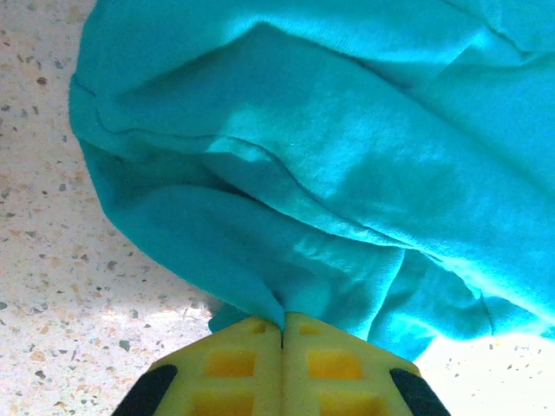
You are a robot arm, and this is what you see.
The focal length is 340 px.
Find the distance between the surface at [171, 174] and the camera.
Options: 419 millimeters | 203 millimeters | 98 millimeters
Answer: 98 millimeters
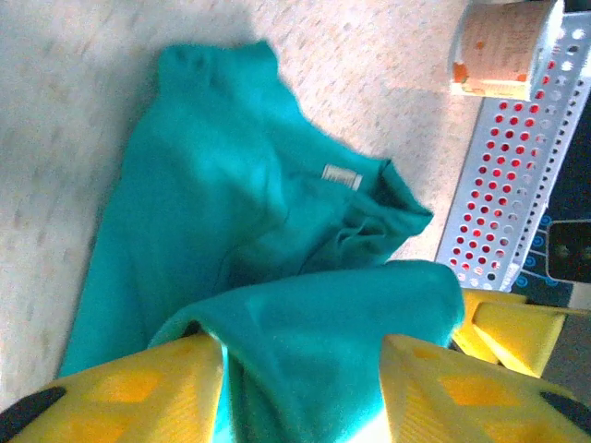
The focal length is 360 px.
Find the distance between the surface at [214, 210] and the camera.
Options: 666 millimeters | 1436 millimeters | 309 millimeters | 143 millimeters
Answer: 143 millimeters
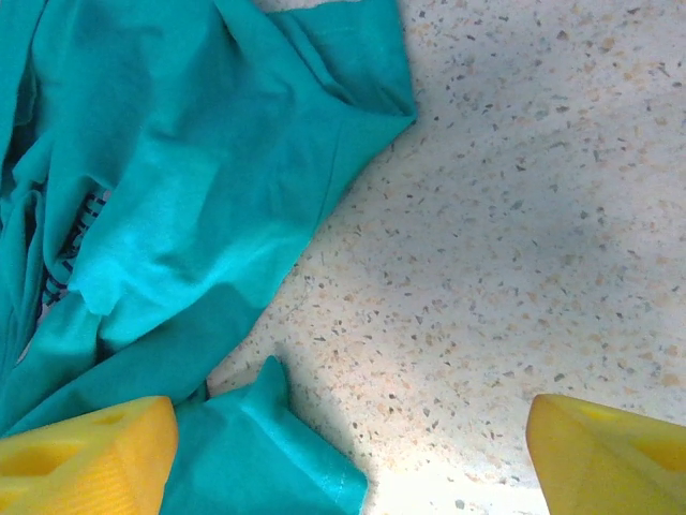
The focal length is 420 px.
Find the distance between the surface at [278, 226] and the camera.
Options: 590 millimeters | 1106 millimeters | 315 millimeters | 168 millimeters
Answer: 168 millimeters
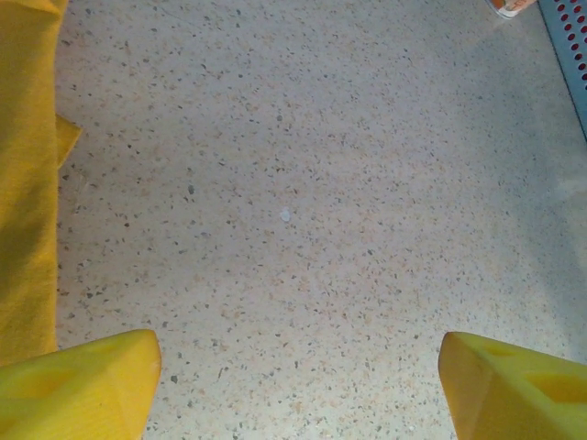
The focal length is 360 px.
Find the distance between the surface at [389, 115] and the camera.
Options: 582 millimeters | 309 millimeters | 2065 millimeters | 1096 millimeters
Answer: 309 millimeters
